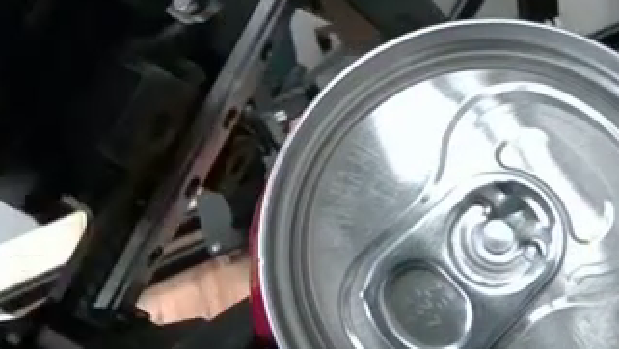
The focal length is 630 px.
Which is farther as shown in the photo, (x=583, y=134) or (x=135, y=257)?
(x=135, y=257)

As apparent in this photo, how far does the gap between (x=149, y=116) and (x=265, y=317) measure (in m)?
0.10

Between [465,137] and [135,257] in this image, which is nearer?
[465,137]

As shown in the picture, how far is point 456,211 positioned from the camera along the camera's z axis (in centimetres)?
7.8

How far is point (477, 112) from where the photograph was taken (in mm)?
83

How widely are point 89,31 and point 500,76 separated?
10.5 centimetres

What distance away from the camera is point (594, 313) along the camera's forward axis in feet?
0.24

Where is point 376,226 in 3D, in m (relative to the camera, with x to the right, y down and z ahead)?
(0.009, 0.007, 0.080)

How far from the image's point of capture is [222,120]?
0.595 ft

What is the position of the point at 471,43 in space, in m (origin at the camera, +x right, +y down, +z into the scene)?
(0.022, -0.018, 0.084)

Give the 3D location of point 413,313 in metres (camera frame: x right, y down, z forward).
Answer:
(0.013, 0.017, 0.076)

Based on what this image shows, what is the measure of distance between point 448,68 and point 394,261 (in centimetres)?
2.8

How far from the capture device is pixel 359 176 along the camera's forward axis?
8.3 cm

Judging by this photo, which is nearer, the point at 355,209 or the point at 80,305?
the point at 355,209

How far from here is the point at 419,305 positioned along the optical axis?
7.6cm

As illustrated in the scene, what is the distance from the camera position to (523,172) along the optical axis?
79 millimetres

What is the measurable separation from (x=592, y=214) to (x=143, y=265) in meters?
0.13

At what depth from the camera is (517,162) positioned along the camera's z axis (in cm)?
8.0

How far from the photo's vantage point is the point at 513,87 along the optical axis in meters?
0.08

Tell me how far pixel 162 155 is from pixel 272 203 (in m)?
0.10

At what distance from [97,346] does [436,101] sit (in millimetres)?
117
